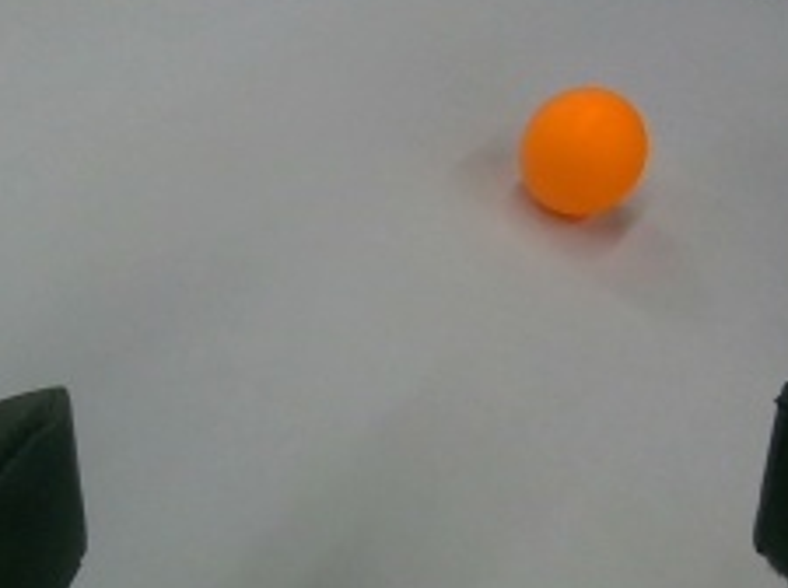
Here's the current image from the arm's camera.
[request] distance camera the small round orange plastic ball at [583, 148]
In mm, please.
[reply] 230 mm.
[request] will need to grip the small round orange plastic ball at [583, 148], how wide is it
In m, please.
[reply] 0.038 m.
